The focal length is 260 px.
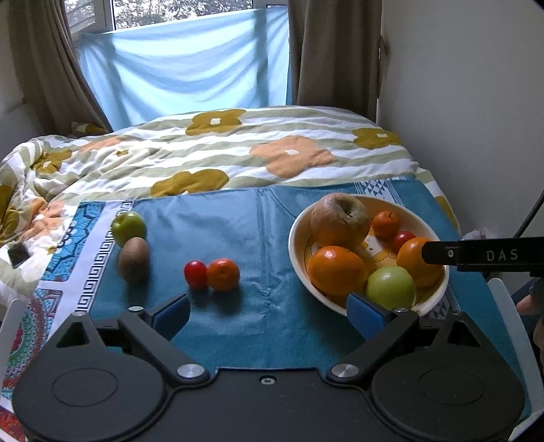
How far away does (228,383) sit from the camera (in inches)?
2.22

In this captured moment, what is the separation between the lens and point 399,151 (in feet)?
2.899

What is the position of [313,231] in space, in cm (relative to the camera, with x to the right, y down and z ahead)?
(4.9, 1.2, 30.7)

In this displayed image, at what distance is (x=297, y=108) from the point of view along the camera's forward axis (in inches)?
47.40

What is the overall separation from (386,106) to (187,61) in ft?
3.925

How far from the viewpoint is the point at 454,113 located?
781 mm

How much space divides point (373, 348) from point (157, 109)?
1.762 meters

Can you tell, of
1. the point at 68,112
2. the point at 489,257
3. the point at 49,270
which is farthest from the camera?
the point at 68,112

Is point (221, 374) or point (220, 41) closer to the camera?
point (221, 374)

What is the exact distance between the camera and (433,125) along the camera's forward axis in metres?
0.931

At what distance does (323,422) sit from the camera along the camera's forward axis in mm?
42

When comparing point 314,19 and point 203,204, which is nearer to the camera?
point 203,204

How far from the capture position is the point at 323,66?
126.6 cm

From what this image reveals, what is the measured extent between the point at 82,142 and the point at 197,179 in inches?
34.42

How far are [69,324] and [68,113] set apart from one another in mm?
1916

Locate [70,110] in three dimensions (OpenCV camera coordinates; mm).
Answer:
(-1341, -772, 1246)

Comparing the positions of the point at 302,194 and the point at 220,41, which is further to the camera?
the point at 220,41

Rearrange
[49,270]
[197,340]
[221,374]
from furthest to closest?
[49,270] > [197,340] > [221,374]

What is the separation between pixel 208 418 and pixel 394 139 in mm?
1159

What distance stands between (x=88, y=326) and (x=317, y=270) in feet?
0.699

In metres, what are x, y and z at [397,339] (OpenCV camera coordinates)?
(0.043, 0.039, 0.074)

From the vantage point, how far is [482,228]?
71.3 cm

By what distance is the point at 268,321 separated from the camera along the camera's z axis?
25.9cm
